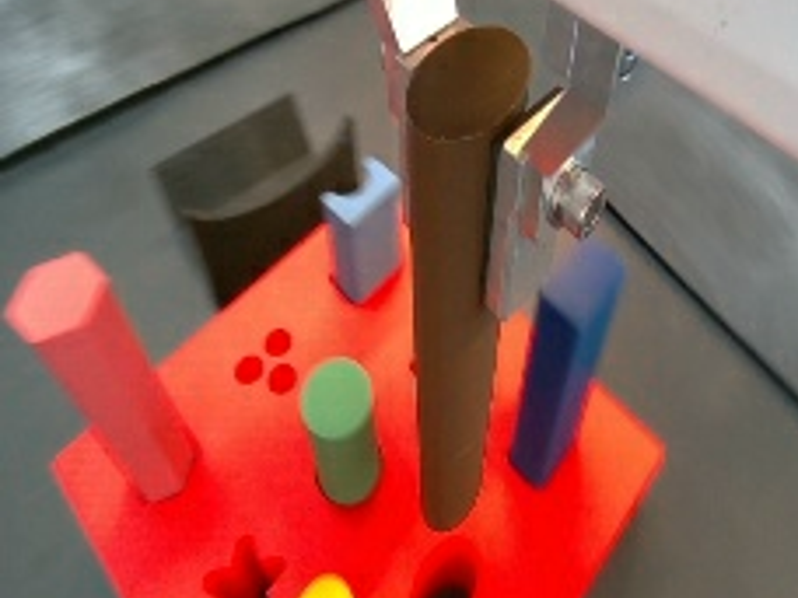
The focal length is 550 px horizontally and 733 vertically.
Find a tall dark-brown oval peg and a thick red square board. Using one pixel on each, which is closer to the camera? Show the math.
Tall dark-brown oval peg: at (456, 288), depth: about 14.4 cm
Thick red square board: at (579, 533), depth: about 26.8 cm
Depths: 14.4 < 26.8
Closer: tall dark-brown oval peg
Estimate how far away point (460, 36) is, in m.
0.119
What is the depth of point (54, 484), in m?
0.330
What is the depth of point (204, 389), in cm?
30.4
